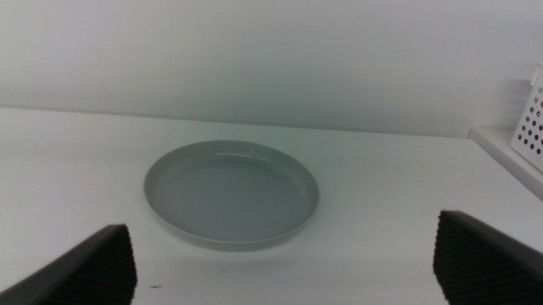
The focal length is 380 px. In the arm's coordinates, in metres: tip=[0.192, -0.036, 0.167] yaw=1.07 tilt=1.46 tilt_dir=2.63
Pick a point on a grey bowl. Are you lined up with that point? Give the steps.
Grey bowl: pixel (231, 194)
Where the gripper would land if lowered straight down: below the image
Gap right in the image ≈ -0.028 m
Gap up in the image ≈ 0.271 m
Image right, in the arm's axes = (cos(yaw), sin(yaw)) = (cos(1.07), sin(1.07)) = (0.480, 0.877)
Image up, in the arm's axes = (-sin(yaw), cos(yaw)) = (-0.877, 0.480)
Move = gap right · image right + gap up · image up = -0.028 · (0.480, 0.877) + 0.271 · (-0.877, 0.480) = (-0.251, 0.106) m
Target = tip + move = (0.192, -0.036) + (-0.251, 0.106) = (-0.059, 0.070) m
Distance to move = √((-0.251)² + 0.106²) = 0.272 m
Lined up (within 0.02 m)? 0.272 ≥ 0.02, so no
